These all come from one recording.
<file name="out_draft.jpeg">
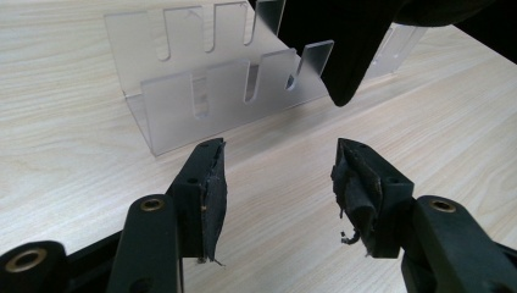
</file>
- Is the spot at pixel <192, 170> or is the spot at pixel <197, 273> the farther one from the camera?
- Looks like the spot at pixel <197, 273>.
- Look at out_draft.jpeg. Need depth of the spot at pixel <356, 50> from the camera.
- Estimated at 17.7 cm.
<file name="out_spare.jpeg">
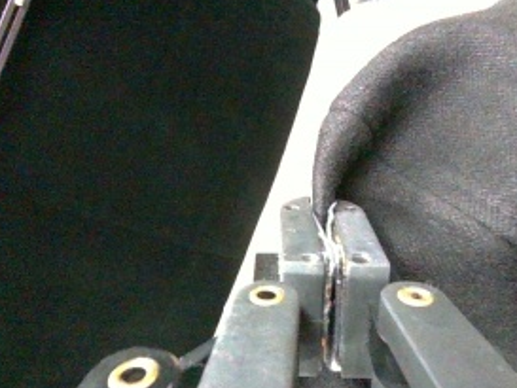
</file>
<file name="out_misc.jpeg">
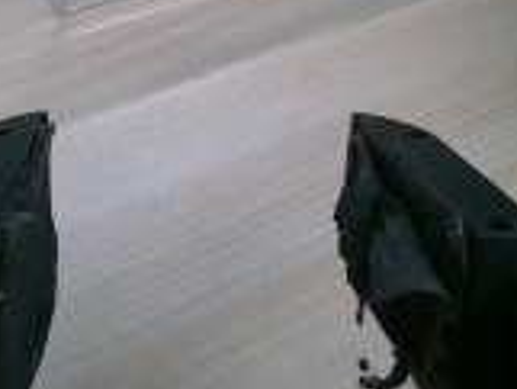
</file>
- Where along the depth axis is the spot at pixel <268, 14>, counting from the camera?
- That's 20.8 cm.
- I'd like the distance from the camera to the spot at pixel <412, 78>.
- 21.0 cm.
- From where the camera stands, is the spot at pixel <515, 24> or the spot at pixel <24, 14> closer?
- The spot at pixel <24, 14>, I think.
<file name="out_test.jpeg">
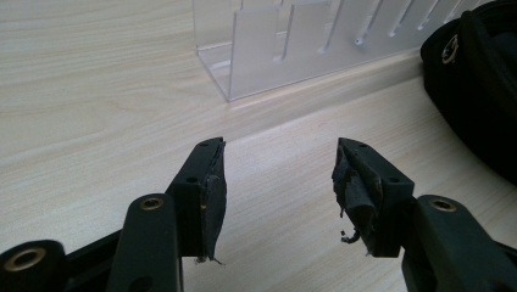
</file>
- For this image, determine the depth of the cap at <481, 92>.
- That's 19.2 cm.
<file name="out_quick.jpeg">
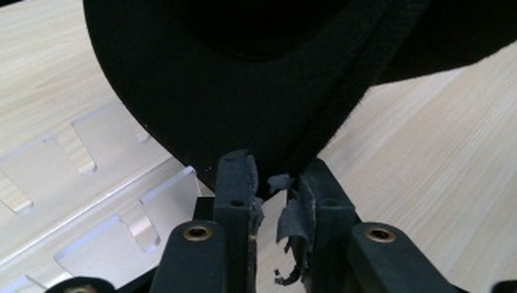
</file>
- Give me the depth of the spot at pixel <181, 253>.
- Approximately 6.4 cm.
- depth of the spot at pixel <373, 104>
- 30.9 cm, roughly.
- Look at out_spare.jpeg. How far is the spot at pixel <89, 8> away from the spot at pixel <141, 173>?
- About 43.8 cm apart.
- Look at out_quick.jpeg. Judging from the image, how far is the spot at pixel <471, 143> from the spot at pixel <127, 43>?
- Best guess: 26.4 cm.
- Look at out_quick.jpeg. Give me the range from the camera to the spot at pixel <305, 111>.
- I'd estimate 11.6 cm.
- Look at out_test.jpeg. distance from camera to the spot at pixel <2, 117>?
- Its depth is about 16.5 cm.
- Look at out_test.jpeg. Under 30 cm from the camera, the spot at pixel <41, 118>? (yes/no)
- Yes
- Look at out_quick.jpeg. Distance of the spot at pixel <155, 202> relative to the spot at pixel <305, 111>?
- Best guess: 7.8 cm.
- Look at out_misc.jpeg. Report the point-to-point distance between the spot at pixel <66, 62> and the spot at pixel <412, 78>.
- Close to 10.0 cm.
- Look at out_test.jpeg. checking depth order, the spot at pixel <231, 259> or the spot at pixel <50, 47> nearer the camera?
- The spot at pixel <231, 259>.
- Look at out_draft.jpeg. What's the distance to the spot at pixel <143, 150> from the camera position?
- Roughly 19.2 cm.
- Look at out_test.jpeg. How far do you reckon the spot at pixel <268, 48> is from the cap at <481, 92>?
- Close to 15.9 cm.
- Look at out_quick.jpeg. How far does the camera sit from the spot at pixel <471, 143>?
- About 28.3 cm from the camera.
